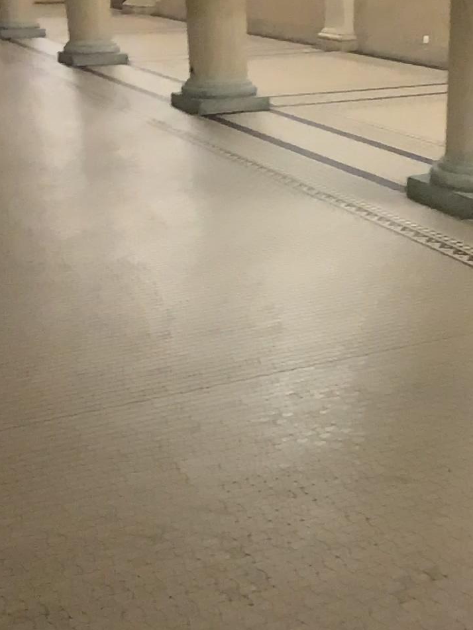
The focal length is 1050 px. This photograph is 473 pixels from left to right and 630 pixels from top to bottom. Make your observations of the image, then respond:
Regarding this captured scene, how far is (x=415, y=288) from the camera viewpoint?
15.1 feet

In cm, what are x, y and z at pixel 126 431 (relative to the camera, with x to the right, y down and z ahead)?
(-34, 37, 337)

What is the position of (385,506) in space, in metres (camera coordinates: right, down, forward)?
(0.41, 0.53, 2.90)

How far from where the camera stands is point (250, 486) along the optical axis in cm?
303

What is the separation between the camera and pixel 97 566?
2677mm

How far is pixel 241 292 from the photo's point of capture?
456 centimetres

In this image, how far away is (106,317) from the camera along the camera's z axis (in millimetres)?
4308

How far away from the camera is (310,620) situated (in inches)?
95.9

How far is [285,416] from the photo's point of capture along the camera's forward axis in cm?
345

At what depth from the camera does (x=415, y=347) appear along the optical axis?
156 inches

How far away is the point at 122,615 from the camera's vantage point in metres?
2.48
